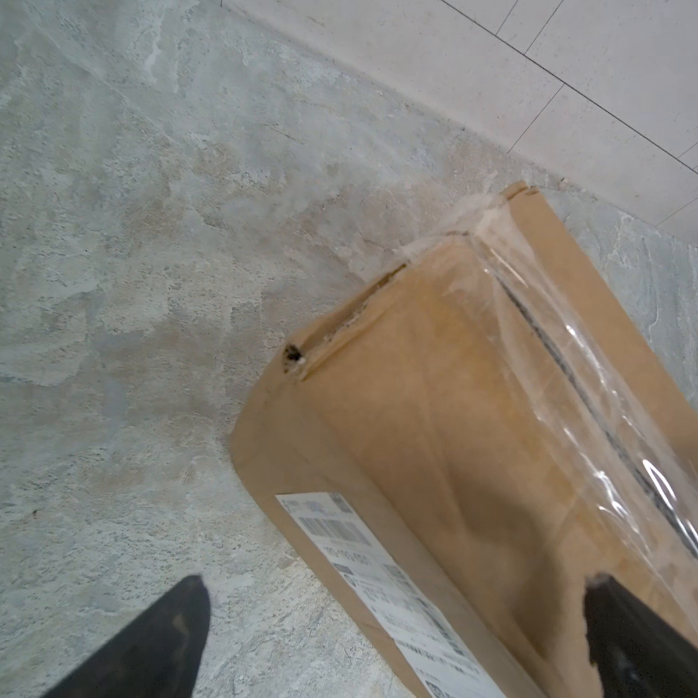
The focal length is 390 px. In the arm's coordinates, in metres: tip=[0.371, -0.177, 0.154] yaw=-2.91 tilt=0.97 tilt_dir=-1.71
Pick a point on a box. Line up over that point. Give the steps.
Box: pixel (474, 449)
Where the gripper would land: (267, 574)
Gap right in the image ≈ 0.015 m
Gap up in the image ≈ 0.031 m
Image right, in the arm's axes = (cos(yaw), sin(yaw)) = (cos(-2.91), sin(-2.91)) = (-0.973, -0.230)
Image up, in the arm's axes = (-sin(yaw), cos(yaw)) = (0.230, -0.973)
Move = gap right * image right + gap up * image up = 0.015 * (-0.973, -0.230) + 0.031 * (0.230, -0.973) = (-0.007, -0.034) m
Goal = tip + move = (0.371, -0.177) + (-0.007, -0.034) = (0.364, -0.211) m
Length of the move = sqrt((-0.007)^2 + (-0.034)^2) = 0.035 m
Lined up before the move (within 0.02 m)? 0.035 >= 0.02, so no
